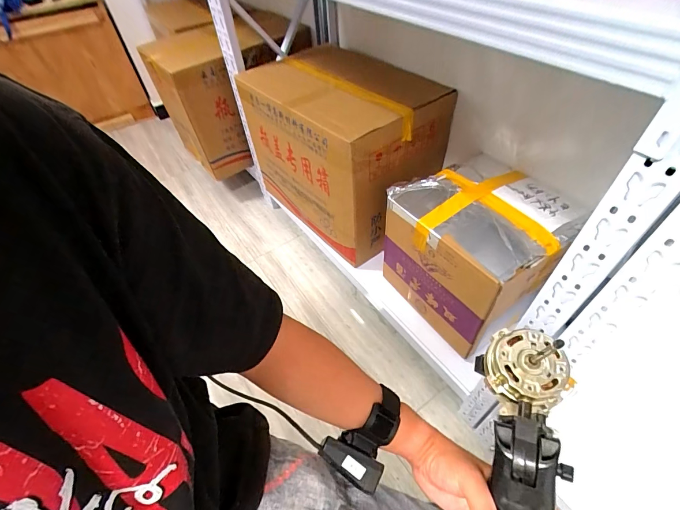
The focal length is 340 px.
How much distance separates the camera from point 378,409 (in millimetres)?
370

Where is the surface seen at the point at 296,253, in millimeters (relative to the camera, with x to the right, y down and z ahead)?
(-180, -6, 1413)

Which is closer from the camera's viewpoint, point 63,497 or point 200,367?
point 63,497

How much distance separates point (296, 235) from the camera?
4.758 feet

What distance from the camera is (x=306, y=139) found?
3.061 ft

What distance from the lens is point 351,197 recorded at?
0.958 m

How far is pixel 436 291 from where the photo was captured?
0.860 meters

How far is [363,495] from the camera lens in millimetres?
379

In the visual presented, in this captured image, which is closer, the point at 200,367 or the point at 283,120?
the point at 200,367

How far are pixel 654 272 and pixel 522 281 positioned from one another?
0.361 meters

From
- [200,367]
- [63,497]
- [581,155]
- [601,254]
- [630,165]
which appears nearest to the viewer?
[63,497]

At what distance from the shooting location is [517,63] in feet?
2.637

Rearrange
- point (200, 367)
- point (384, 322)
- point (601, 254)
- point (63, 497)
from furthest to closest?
point (384, 322) > point (601, 254) > point (200, 367) > point (63, 497)

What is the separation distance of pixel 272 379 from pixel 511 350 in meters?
0.286

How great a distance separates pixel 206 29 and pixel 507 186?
4.909 feet

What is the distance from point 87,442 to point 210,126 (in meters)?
1.358

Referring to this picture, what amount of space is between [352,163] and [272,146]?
410 millimetres

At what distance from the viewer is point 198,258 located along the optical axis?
0.260 m

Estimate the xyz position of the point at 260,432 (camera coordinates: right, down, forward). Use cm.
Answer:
(-9.9, 22.0, 41.8)

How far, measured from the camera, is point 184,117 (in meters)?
1.342

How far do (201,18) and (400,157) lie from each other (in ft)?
4.262

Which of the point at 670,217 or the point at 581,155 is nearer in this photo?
the point at 670,217

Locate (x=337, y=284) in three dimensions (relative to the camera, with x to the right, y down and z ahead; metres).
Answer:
(-0.010, 0.111, 1.283)
